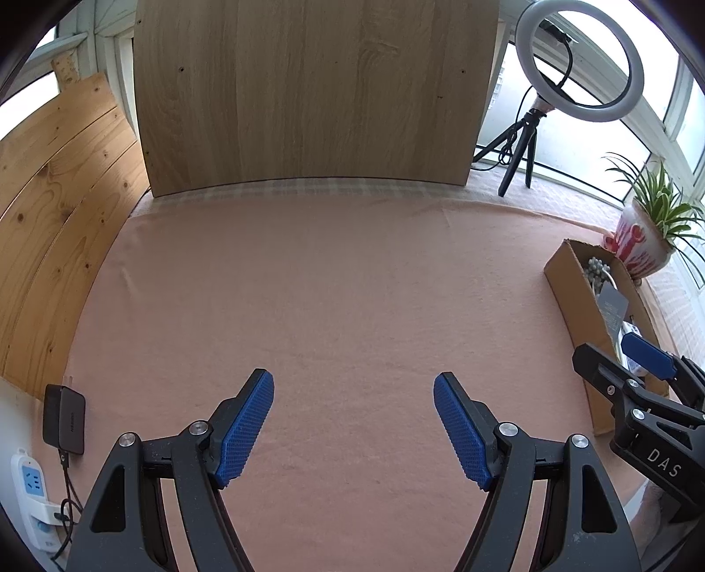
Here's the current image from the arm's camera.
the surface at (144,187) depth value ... 35.6 centimetres
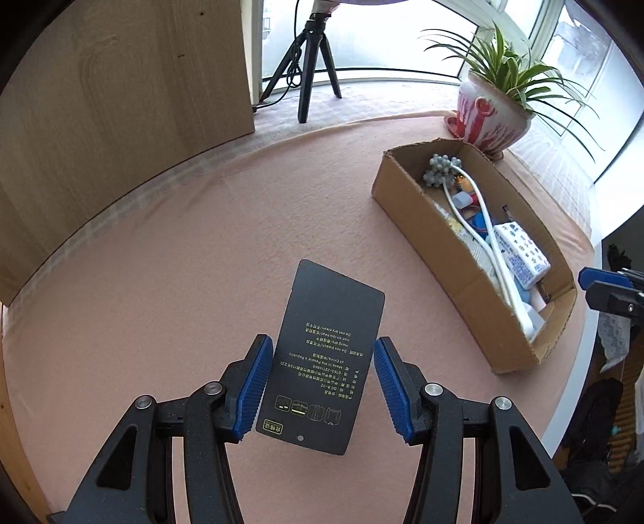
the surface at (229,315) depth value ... 20.1 centimetres
